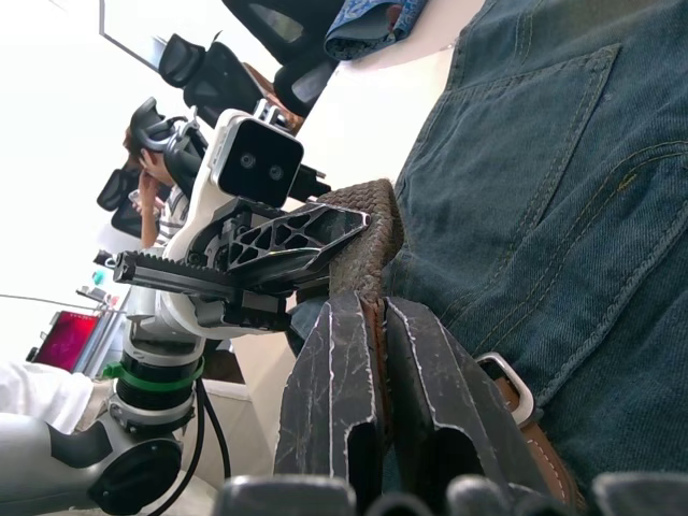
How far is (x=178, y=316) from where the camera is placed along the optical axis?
219mm

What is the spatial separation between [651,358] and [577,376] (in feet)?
0.090

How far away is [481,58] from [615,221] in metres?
0.242

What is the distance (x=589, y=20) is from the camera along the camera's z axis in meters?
0.280

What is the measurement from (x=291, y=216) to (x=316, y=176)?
109 mm

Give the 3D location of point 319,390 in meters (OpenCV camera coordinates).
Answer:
(-0.003, 0.020, 0.063)

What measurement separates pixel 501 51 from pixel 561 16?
0.182 ft

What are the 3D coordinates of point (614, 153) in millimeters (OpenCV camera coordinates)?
(130, -51, 201)

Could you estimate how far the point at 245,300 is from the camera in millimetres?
198

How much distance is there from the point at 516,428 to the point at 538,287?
160 mm

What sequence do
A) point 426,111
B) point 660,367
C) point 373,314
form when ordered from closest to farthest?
point 373,314 < point 660,367 < point 426,111

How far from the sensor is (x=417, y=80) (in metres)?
0.467

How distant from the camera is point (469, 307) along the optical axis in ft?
0.767

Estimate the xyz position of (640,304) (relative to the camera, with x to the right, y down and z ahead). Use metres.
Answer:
(0.114, 0.018, 0.161)

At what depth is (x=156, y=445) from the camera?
29.2 centimetres

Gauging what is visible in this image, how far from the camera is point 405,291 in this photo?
0.280 meters

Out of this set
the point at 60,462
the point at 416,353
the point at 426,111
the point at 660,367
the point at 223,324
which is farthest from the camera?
the point at 426,111

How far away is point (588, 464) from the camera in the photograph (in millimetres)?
143

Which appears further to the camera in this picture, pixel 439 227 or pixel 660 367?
pixel 439 227

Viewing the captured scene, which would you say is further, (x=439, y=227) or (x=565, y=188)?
(x=439, y=227)

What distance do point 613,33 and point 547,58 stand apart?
0.048 m

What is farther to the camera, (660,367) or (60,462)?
(60,462)

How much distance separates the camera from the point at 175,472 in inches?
11.96
